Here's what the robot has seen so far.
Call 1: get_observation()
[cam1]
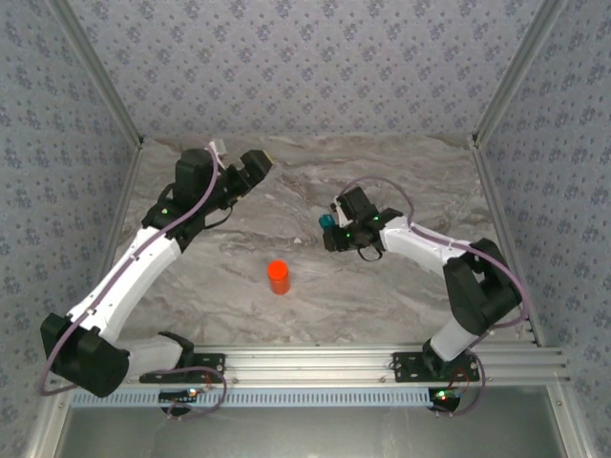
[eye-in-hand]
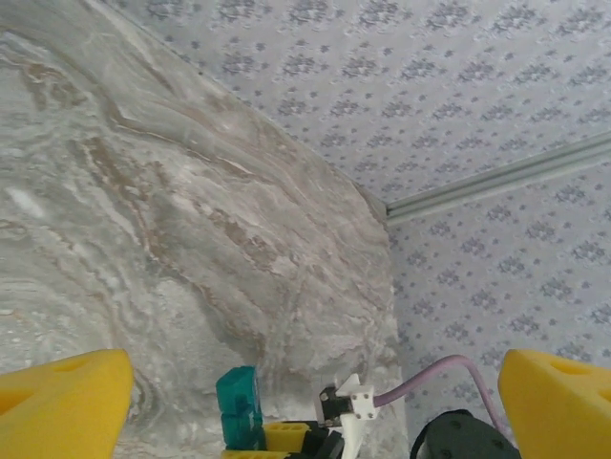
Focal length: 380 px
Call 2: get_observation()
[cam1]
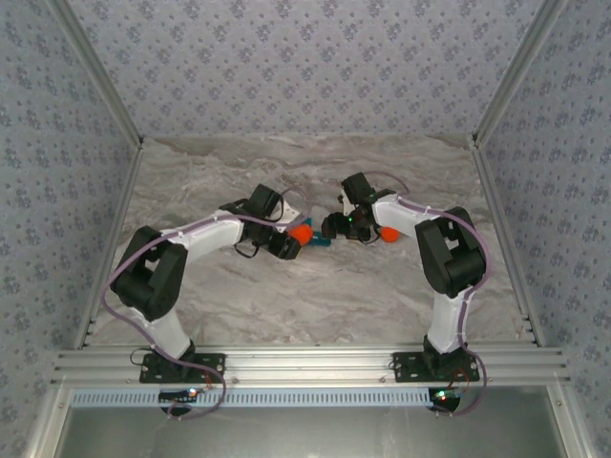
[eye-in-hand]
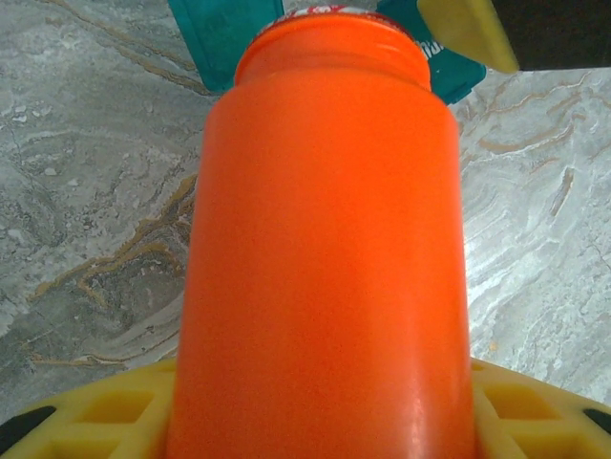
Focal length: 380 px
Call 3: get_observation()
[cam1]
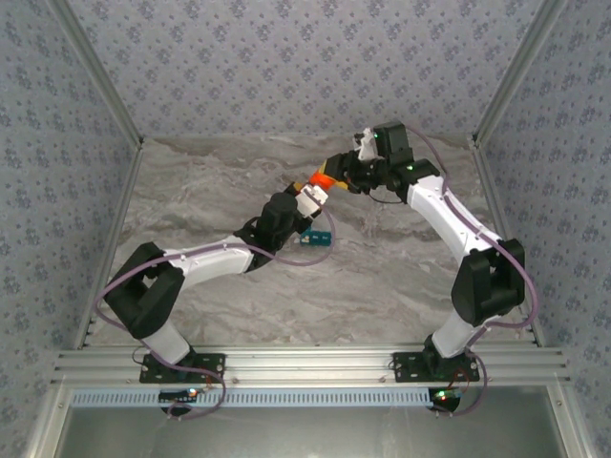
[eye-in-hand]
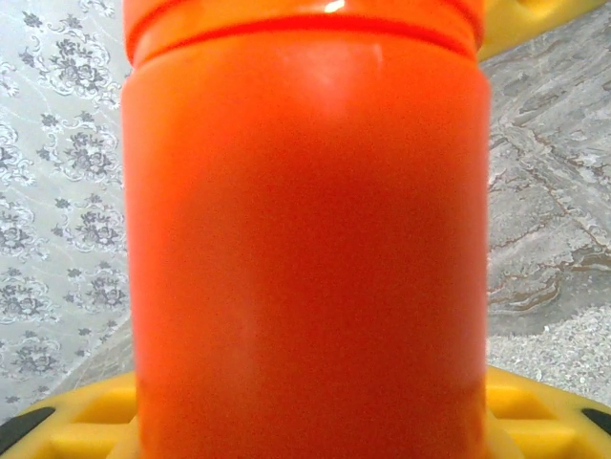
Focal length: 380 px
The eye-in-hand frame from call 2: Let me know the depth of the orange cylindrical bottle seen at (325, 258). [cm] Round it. roughly 5 centimeters
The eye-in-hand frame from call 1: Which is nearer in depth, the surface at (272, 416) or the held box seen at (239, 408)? the held box seen at (239, 408)
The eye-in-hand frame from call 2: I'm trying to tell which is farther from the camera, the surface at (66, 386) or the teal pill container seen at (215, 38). the surface at (66, 386)
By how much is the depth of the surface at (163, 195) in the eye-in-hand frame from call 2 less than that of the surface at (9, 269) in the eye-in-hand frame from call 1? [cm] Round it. 17 centimeters
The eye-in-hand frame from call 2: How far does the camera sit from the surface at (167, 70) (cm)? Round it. roughly 12 centimeters
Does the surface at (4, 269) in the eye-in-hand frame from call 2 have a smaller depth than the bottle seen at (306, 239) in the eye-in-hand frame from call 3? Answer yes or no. no
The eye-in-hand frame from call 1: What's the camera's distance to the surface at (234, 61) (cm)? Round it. roughly 52 centimeters
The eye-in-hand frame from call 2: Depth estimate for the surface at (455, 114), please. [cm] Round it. roughly 15 centimeters
